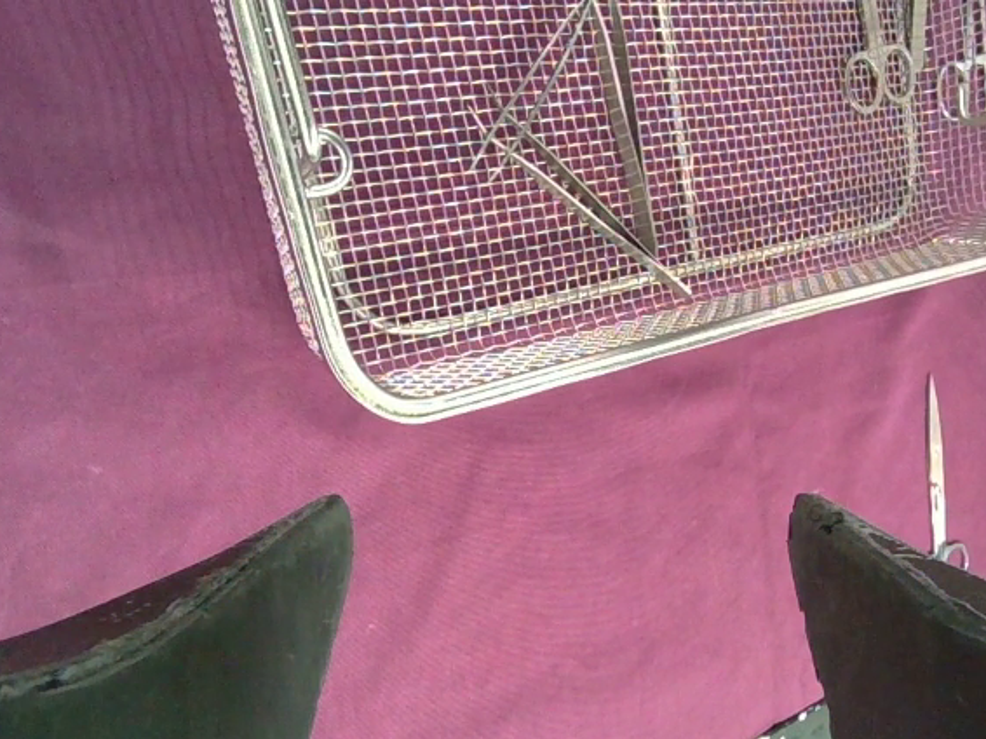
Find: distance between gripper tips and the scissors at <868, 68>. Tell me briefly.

Looks like 0.327 metres.

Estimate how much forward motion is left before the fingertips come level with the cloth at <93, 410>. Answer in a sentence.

The cloth at <93, 410> is 0.065 metres ahead.

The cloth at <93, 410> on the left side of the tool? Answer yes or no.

Yes.

